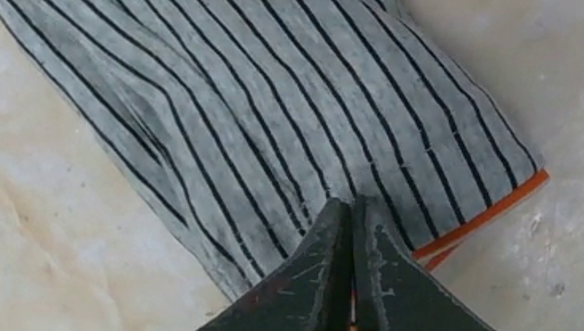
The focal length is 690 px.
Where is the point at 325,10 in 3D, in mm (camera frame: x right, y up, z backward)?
(8, 36, -160)

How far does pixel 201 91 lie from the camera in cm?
16.8

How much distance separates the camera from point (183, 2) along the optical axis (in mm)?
166

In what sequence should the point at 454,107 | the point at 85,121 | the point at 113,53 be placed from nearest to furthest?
the point at 454,107 → the point at 113,53 → the point at 85,121

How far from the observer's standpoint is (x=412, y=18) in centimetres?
16.9

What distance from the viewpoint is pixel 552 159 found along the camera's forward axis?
169mm

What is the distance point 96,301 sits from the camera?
0.672 feet

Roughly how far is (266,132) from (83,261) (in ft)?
0.243

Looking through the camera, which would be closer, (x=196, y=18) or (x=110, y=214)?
(x=196, y=18)

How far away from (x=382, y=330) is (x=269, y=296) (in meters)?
0.018

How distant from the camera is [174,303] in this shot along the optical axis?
0.655 ft

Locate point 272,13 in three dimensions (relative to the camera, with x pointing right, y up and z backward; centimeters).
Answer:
(-0.4, 3.6, -16.2)

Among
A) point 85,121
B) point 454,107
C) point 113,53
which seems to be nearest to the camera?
point 454,107

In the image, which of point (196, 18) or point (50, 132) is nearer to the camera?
point (196, 18)

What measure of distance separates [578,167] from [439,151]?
43 millimetres

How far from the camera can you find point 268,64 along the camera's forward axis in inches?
6.38

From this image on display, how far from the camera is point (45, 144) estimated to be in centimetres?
20.0

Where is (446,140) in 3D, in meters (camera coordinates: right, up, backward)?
(0.035, 0.006, -0.151)

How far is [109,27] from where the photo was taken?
173 mm

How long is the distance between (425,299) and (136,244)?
0.125m

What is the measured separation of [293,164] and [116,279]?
71 mm

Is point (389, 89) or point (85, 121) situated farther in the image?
point (85, 121)

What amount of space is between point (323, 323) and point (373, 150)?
0.075 meters
